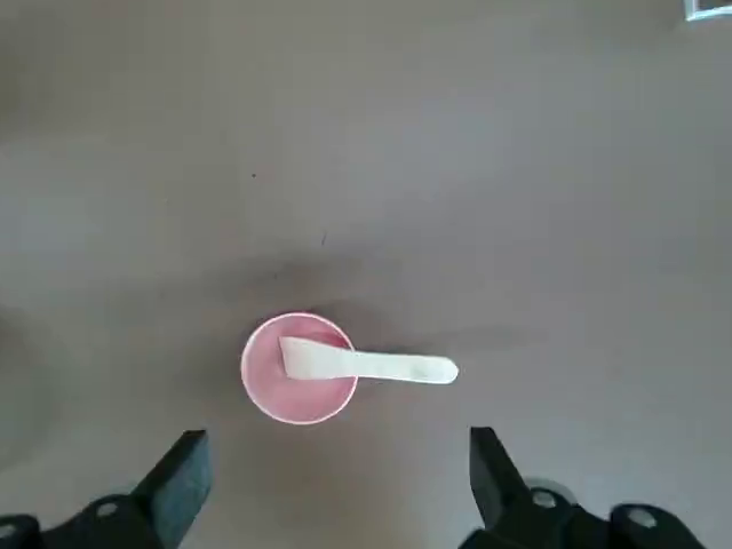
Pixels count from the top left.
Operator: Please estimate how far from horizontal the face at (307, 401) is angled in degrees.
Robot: 58 deg.
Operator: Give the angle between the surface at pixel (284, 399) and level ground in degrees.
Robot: 62 deg.
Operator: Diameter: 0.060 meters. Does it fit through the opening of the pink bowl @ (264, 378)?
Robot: Yes.
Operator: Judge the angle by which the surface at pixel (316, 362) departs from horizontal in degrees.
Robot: 34 deg.
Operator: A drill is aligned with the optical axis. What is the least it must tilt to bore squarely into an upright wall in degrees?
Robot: 81 deg.
